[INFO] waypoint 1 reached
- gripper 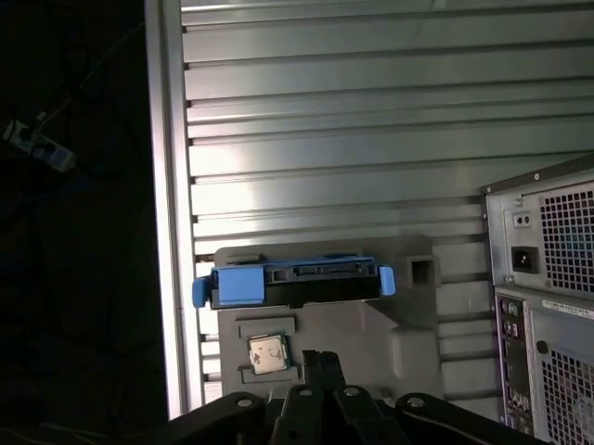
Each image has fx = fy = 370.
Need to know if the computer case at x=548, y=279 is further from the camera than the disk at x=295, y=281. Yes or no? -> yes
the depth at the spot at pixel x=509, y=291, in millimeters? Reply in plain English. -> From the look of it, the spot at pixel x=509, y=291 is 340 millimetres from the camera.
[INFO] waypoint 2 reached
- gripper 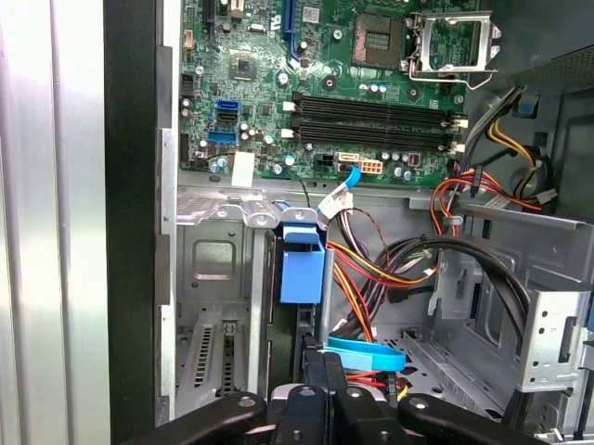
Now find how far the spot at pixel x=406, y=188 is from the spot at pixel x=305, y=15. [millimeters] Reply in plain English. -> The vector from the spot at pixel x=305, y=15 to the spot at pixel x=406, y=188 has a length of 173 millimetres.
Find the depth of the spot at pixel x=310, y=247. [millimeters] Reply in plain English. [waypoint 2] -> The camera depth at the spot at pixel x=310, y=247 is 184 millimetres.
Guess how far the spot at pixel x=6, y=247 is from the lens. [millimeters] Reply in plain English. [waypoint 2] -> The z-distance from the camera to the spot at pixel x=6, y=247 is 142 millimetres.
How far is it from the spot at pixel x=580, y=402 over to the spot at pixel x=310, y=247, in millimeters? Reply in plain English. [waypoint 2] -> In the real scene, the spot at pixel x=580, y=402 and the spot at pixel x=310, y=247 are separated by 195 millimetres, point to point.
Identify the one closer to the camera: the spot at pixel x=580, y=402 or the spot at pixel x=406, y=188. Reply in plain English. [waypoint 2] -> From the camera's viewpoint, the closer of the spot at pixel x=580, y=402 and the spot at pixel x=406, y=188 is the spot at pixel x=580, y=402.
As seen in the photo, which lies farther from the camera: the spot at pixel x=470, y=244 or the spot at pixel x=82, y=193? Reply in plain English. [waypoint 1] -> In terms of distance to the camera, between the spot at pixel x=470, y=244 and the spot at pixel x=82, y=193 the larger belongs to the spot at pixel x=82, y=193.
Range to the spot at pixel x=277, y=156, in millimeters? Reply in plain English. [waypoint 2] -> In camera coordinates, the spot at pixel x=277, y=156 has a depth of 309 millimetres.
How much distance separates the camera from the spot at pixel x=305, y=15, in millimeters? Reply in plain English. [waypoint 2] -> The distance from the camera to the spot at pixel x=305, y=15 comes out to 296 millimetres.
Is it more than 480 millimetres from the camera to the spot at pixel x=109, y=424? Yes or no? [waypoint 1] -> yes
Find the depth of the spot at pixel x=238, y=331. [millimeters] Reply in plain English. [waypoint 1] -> From the lens, the spot at pixel x=238, y=331 is about 348 millimetres away.
